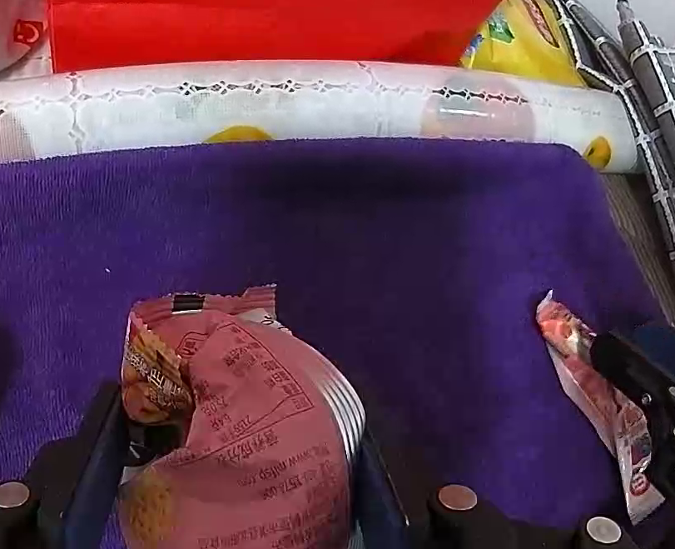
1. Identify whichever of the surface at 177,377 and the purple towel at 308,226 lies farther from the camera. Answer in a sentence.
I'd go with the purple towel at 308,226.
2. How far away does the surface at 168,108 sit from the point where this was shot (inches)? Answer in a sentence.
The depth is 6.8 inches.
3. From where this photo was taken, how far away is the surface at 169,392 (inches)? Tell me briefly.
Around 4.1 inches.
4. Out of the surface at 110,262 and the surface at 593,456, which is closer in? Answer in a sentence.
That's the surface at 110,262.
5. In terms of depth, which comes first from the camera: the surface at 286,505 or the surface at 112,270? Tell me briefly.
the surface at 286,505
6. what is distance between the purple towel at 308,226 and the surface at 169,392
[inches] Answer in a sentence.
The distance is about 4.9 inches.
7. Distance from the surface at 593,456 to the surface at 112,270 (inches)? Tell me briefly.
Around 9.3 inches.
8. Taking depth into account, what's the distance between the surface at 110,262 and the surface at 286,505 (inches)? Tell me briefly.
Looks like 5.0 inches.
